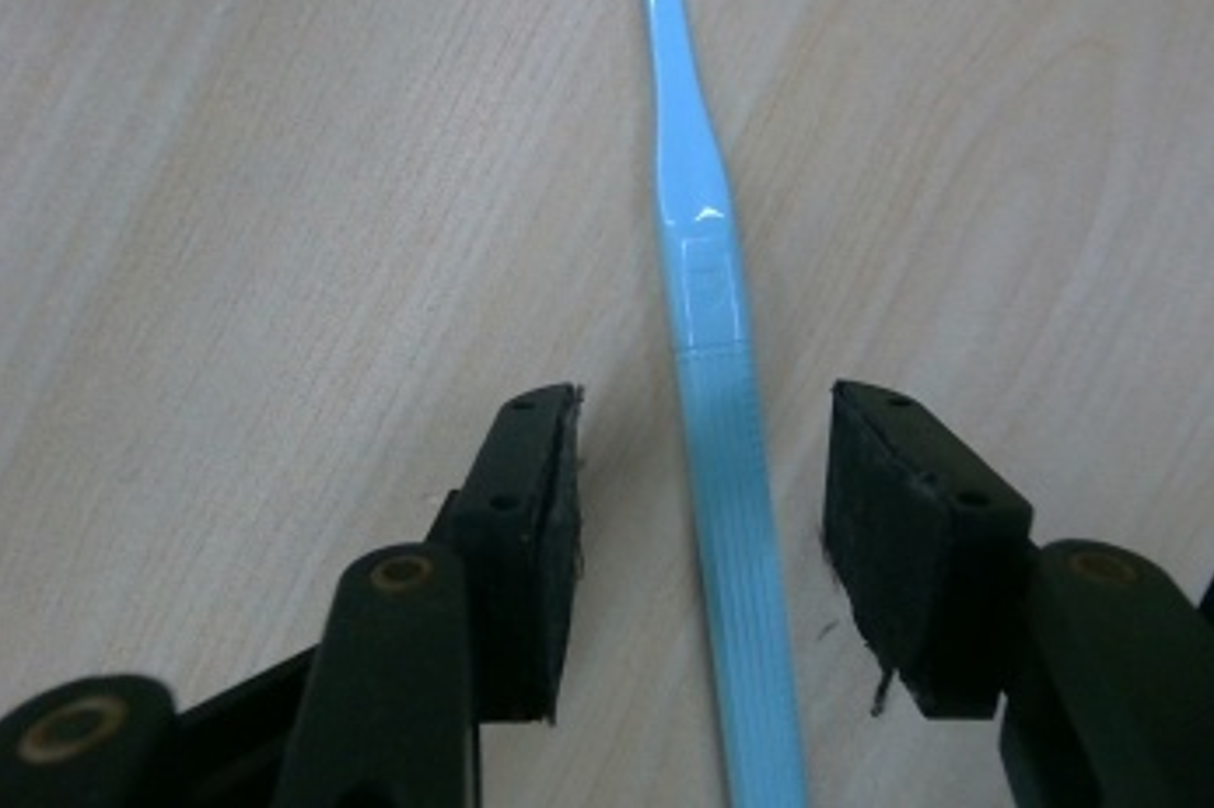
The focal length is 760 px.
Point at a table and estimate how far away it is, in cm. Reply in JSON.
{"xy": [166, 232], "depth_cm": 12.0}
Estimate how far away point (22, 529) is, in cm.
12.1
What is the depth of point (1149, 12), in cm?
12.7
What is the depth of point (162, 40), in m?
0.12
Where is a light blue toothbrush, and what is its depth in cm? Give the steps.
Location: (708, 320)
Opposite edges: (681, 393), (754, 384)
Size in the image = √((754 - 681)² + (393 - 384)²) = 74 px
True size ≈ 1.2 cm
Distance from the camera = focal length · true size / size in the image = 760 · 1.2 / 74 = 12.3 cm
